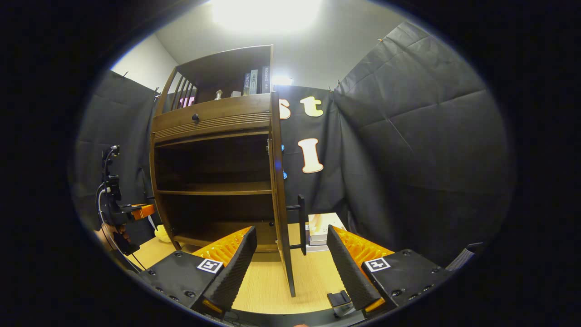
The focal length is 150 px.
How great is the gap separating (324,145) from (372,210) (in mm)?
733

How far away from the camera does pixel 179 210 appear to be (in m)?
0.582

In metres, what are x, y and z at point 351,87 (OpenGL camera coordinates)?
(0.472, 0.710, -0.919)

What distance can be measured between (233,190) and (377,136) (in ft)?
2.598

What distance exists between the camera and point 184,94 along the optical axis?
0.618m

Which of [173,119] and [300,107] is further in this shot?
[300,107]

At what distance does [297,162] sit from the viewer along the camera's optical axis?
1215 mm

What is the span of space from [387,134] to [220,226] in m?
1.064

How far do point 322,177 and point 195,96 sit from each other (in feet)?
4.103

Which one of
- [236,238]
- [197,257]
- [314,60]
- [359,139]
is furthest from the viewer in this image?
[314,60]

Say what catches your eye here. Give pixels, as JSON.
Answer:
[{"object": "light wooden table", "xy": [268, 281]}]

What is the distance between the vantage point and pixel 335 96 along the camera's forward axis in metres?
1.240

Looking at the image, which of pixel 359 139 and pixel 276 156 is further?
pixel 359 139

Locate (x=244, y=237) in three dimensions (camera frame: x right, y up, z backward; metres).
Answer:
(-0.043, -0.073, -0.114)

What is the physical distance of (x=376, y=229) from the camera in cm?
74.9

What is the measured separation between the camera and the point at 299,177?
3.956 ft

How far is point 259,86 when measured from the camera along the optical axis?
1.973 ft

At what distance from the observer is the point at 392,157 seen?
61.7 cm
